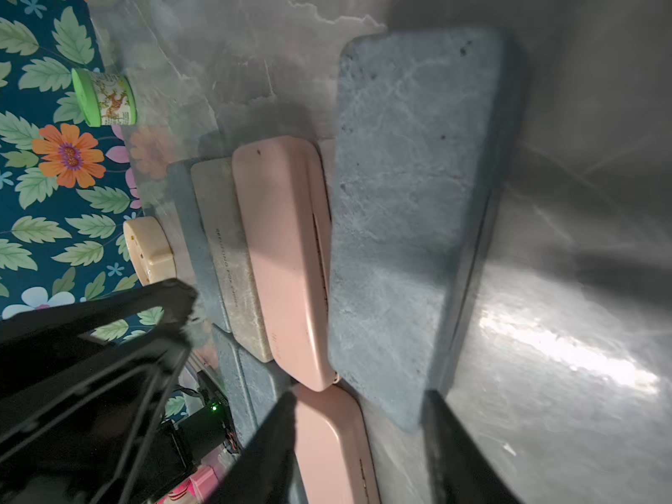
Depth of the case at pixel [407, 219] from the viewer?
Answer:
around 108 millimetres
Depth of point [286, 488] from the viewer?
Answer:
around 83 millimetres
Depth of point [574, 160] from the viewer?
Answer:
around 94 millimetres
